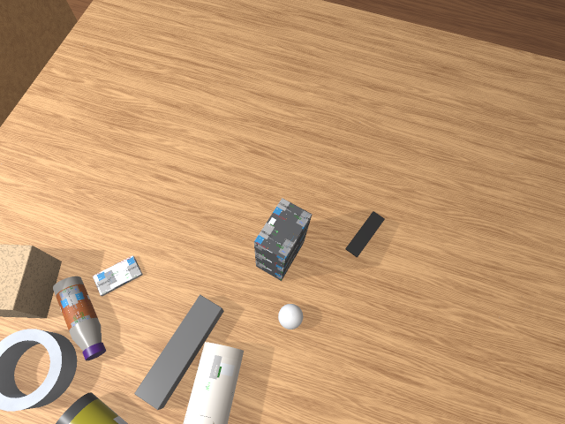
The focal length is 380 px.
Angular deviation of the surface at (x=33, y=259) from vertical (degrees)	1
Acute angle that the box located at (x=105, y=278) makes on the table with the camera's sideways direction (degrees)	31
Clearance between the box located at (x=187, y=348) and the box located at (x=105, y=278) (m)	0.109
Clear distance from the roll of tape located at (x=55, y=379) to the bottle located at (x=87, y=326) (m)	0.011
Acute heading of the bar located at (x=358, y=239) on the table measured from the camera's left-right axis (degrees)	52
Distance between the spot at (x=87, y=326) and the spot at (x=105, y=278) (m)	0.085
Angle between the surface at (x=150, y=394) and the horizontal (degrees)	0
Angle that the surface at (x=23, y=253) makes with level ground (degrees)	0
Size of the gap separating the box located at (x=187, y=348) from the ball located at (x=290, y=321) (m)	0.089
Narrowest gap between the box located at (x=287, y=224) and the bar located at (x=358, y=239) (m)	0.074
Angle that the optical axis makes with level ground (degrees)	67
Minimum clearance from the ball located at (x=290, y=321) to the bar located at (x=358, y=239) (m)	0.137
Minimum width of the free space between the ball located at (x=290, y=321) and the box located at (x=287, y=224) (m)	0.043
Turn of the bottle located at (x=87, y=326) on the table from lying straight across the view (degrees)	59
